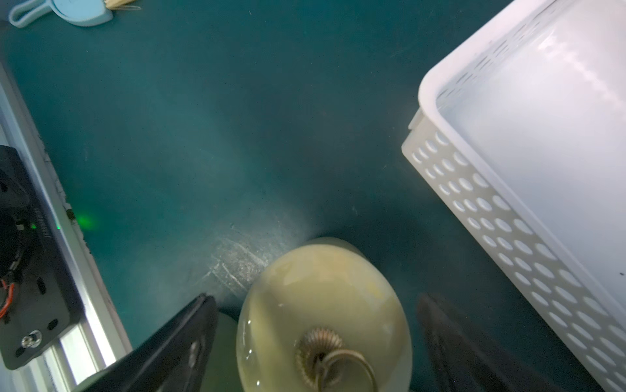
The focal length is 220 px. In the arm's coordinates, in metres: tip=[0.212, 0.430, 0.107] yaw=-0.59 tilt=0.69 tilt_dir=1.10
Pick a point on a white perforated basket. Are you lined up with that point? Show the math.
White perforated basket: at (491, 210)
Where the gripper would land if lowered vertically: (313, 313)
Gap right in the image ≈ 0.106 m
Gap up in the image ≈ 0.047 m
Image right, in the arm's axes = (cos(yaw), sin(yaw)) = (cos(-0.59), sin(-0.59)) = (0.831, -0.556)
Image up, in the arm's axes = (-sin(yaw), cos(yaw)) = (0.556, 0.831)
Move = gap right × image right + gap up × image up = 0.106 × (0.831, -0.556) + 0.047 × (0.556, 0.831) = (0.114, -0.020) m
Goal = tip + move = (0.212, 0.430) + (0.114, -0.020) = (0.326, 0.410) m
Length of the move = √(0.114² + (-0.020)²) = 0.116 m
Lined up (within 0.02 m)? 0.116 ≥ 0.02, so no
